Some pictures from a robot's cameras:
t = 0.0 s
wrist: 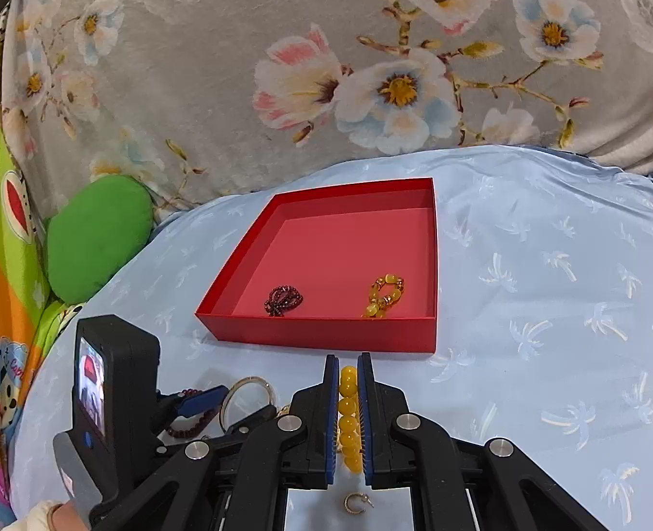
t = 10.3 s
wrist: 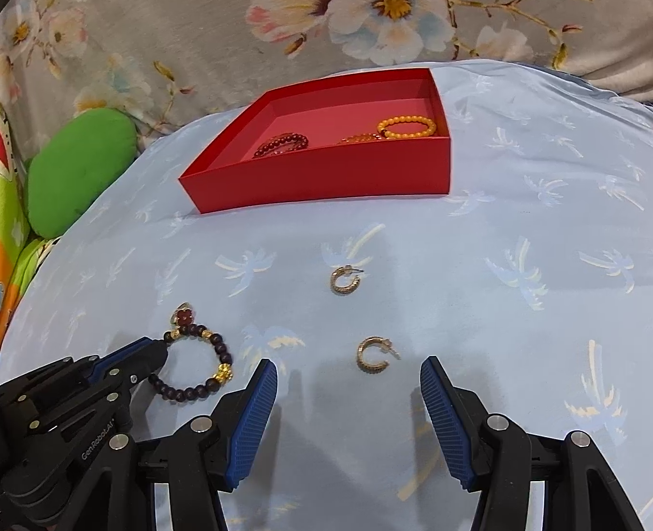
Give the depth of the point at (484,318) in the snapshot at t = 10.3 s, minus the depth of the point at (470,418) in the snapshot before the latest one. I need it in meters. -0.042 m
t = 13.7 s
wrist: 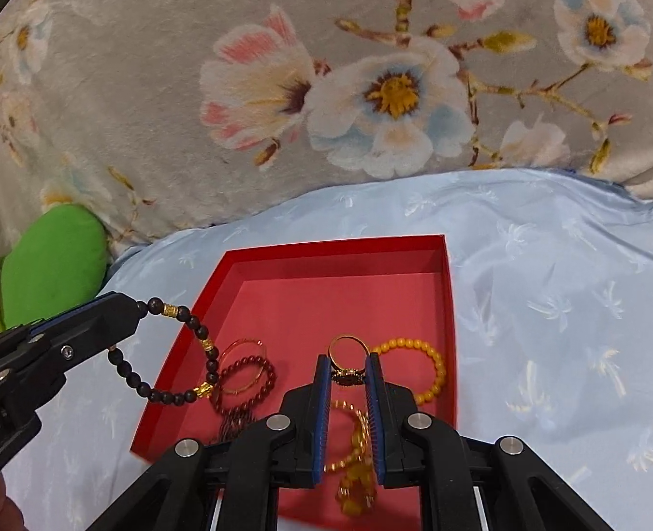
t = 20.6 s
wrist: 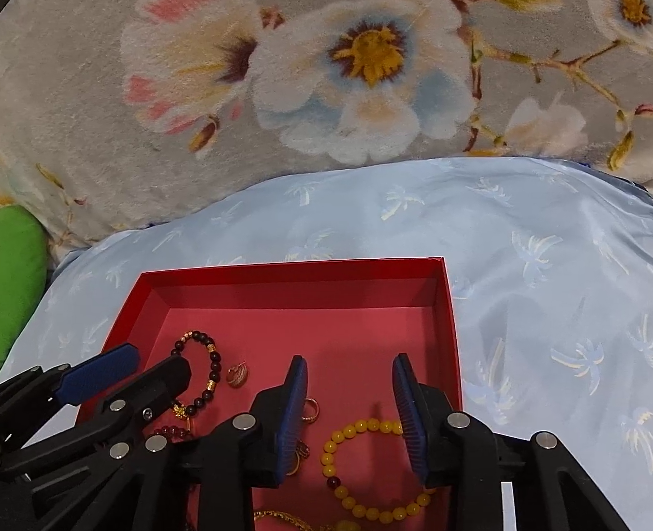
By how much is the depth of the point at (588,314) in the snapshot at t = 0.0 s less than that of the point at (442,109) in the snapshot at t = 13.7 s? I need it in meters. 0.126 m
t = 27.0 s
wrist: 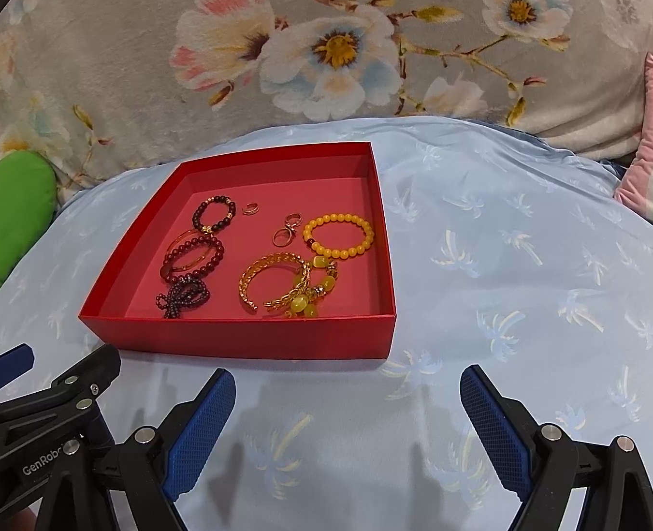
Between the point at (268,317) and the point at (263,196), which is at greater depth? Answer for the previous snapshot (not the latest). the point at (263,196)
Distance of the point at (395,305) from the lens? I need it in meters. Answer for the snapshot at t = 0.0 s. 0.289 m
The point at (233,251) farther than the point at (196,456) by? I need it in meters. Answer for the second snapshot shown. 0.168 m
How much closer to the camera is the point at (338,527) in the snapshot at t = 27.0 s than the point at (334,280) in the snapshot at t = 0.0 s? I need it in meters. 0.231 m
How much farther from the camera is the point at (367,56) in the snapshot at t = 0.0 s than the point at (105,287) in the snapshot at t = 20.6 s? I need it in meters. 0.111 m
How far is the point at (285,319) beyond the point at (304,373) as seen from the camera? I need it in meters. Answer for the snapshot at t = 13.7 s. 0.053 m
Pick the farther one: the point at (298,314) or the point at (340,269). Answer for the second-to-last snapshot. the point at (298,314)
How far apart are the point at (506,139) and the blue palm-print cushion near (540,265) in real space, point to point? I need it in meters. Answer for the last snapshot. 0.301 m
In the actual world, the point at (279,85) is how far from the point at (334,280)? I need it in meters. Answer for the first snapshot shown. 0.373 m
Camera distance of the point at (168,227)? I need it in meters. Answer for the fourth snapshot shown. 0.355 m
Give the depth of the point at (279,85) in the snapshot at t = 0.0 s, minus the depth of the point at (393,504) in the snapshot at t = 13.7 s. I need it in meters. 0.316 m
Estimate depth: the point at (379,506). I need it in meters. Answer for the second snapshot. 0.094 m
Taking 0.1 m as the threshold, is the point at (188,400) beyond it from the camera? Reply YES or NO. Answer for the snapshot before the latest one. YES
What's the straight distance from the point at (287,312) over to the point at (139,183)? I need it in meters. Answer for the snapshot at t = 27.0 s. 0.383 m
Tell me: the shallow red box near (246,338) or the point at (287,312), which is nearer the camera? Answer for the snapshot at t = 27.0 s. the shallow red box near (246,338)
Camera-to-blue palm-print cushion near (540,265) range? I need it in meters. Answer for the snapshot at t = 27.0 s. 0.235 m
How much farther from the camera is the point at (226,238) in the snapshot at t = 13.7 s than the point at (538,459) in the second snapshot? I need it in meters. 0.378 m
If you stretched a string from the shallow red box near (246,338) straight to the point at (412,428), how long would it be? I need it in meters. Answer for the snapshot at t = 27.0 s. 0.112 m
